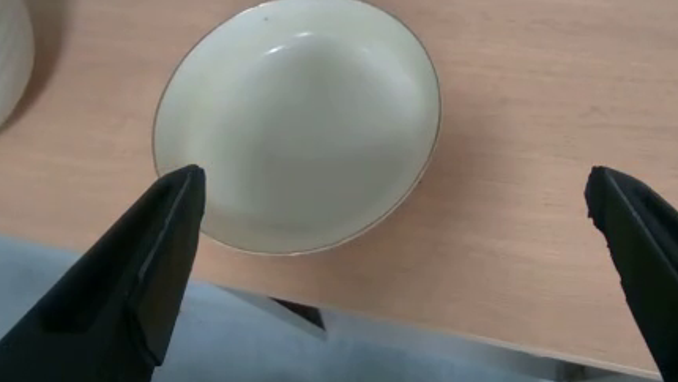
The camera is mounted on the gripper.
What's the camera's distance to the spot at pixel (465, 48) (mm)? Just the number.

250

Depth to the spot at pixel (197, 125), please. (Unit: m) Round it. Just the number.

0.26

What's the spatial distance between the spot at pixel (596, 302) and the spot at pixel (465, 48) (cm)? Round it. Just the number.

13

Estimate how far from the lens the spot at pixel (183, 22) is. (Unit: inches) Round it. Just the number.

12

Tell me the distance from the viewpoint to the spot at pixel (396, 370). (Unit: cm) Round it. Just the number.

90

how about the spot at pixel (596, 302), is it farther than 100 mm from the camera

yes

